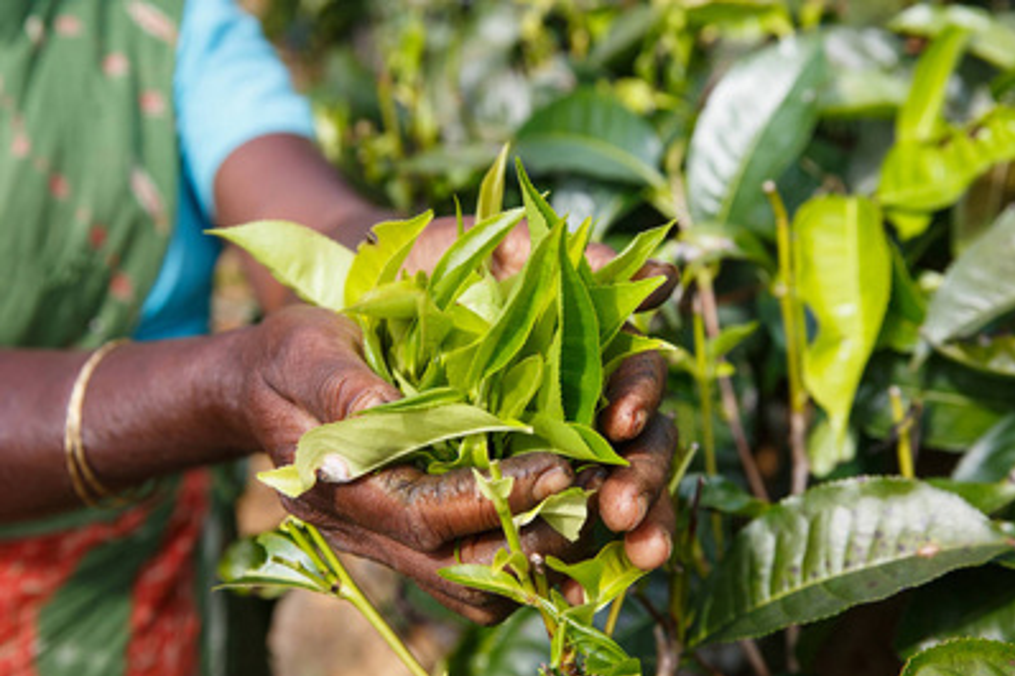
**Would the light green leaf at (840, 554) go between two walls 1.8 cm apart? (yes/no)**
no

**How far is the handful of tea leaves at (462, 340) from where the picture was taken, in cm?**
50 cm

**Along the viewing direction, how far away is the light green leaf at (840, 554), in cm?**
57 cm

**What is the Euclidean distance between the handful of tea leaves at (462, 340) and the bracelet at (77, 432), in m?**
0.22 m

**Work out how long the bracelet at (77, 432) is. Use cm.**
6 cm

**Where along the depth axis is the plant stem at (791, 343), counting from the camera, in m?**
0.64 m

